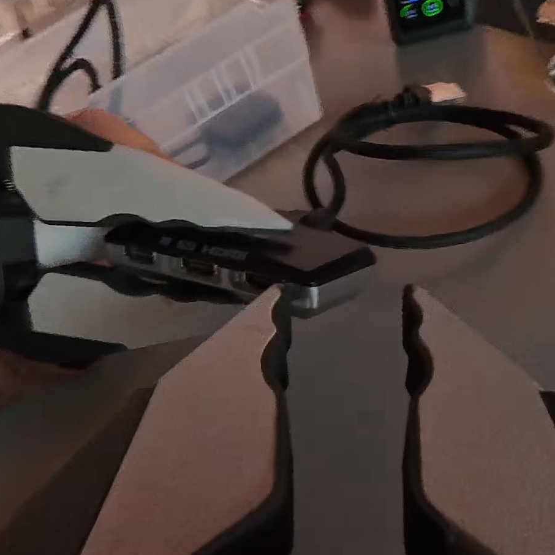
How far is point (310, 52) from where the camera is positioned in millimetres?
521

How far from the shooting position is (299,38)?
1.242ft

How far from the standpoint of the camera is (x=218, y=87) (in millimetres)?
373

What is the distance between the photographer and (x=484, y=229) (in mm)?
261

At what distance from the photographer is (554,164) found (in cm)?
28.3

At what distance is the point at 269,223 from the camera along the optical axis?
6.65 inches

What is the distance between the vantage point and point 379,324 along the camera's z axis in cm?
25.8

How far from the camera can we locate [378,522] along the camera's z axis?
190mm

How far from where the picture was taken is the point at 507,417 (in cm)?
8.0
